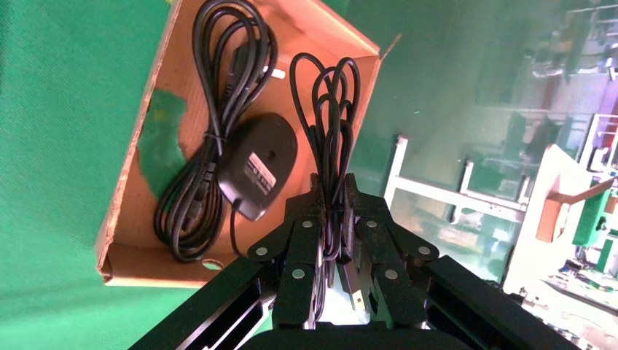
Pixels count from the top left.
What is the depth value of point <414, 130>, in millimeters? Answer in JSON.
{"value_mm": 1492}
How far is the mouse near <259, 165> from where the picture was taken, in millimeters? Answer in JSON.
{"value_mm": 271}
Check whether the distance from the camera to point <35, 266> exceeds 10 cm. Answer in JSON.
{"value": true}
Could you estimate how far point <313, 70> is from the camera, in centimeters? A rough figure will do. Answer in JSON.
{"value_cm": 32}
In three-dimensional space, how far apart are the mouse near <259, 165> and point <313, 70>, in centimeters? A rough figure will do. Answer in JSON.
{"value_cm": 12}
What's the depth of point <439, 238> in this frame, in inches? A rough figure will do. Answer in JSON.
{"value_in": 76}
